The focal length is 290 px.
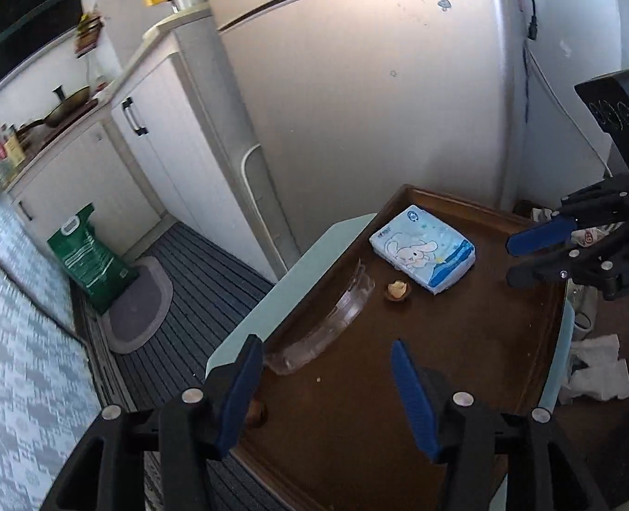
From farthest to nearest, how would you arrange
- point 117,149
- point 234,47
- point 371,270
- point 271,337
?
1. point 117,149
2. point 234,47
3. point 371,270
4. point 271,337

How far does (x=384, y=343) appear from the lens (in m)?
0.181

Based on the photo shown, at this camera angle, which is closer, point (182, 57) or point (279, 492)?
point (279, 492)

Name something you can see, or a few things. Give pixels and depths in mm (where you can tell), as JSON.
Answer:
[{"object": "blue-and-white tissue pack", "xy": [422, 249], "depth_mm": 208}, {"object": "crumpled clear plastic wrapper", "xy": [333, 328]}, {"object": "small nutshell-like scrap", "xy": [398, 290], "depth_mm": 199}]

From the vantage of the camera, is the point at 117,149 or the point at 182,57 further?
the point at 117,149

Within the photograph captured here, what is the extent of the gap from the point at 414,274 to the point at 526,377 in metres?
0.109

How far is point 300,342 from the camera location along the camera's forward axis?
191 mm

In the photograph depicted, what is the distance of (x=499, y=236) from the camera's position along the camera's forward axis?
0.699 feet

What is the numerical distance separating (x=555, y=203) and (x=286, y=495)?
784mm

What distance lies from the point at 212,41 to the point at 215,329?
0.731 meters

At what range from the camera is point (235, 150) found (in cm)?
49.9

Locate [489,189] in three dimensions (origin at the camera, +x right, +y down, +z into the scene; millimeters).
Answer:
(185, -73, 257)

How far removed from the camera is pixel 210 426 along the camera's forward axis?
0.064 meters

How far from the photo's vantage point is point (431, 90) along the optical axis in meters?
0.223

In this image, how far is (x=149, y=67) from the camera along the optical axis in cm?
41.4

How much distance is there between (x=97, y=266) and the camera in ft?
3.106

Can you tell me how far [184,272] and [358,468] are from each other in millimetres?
1037

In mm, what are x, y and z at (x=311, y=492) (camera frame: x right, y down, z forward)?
(-3, 136, 122)
